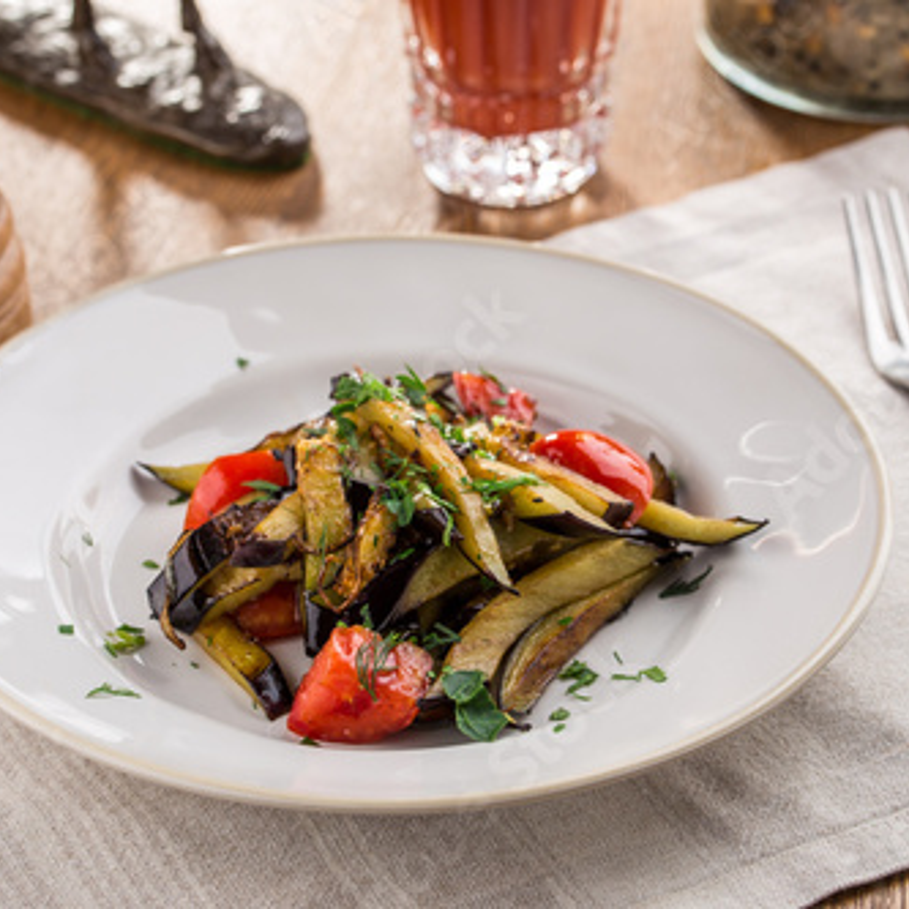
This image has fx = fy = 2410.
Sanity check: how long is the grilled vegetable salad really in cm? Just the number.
13.7
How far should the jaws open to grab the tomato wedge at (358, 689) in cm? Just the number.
3.4
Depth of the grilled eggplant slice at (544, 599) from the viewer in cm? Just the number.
53.8
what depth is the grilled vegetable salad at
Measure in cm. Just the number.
53.6
